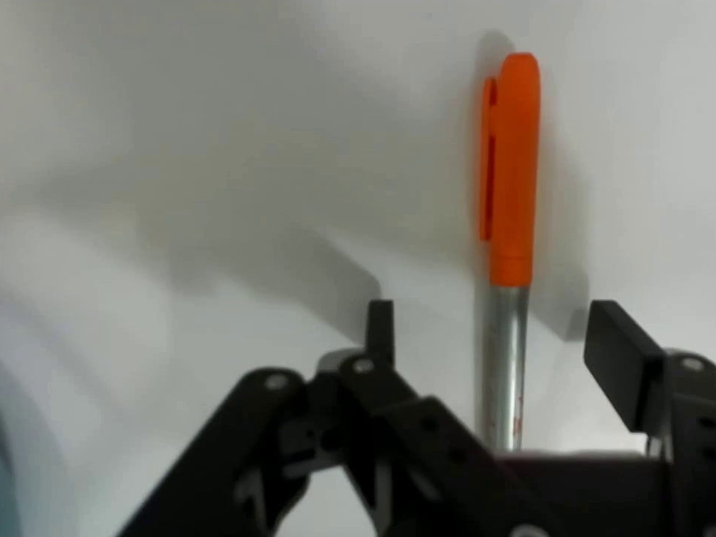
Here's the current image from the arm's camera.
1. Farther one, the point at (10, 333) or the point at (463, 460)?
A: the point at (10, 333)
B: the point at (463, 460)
A
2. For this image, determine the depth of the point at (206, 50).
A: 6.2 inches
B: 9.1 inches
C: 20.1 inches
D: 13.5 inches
A
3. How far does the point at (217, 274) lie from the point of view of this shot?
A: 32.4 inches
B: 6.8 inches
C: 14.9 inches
B
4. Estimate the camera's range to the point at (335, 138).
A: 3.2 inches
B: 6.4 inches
B
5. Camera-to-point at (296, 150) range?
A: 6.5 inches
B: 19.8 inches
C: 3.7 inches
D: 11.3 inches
A
